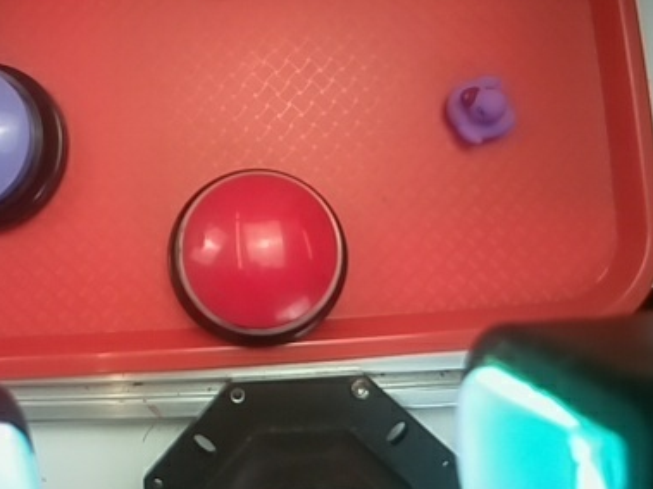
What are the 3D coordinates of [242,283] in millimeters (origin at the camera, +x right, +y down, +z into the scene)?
(-38, 18, 262)

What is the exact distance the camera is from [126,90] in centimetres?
29.2

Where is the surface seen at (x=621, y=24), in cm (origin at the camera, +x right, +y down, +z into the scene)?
(16.5, -12.1, 32.0)

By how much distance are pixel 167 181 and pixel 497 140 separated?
0.181m

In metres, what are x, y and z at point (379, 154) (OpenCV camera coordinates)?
(0.029, -0.049, 0.311)

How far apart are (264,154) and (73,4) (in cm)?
13.5

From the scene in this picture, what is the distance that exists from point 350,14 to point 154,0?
109mm

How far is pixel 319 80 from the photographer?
30.7 centimetres

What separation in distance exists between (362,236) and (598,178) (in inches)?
5.47

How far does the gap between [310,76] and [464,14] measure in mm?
95

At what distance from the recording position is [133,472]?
30.0 centimetres

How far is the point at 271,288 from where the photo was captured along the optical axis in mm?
264

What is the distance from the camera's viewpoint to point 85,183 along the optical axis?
28.8cm

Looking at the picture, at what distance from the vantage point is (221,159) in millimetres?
298

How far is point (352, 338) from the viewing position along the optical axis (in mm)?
295

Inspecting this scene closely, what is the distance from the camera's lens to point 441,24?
1.043ft

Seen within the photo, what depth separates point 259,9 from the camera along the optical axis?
302 millimetres

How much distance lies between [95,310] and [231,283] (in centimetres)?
8.3
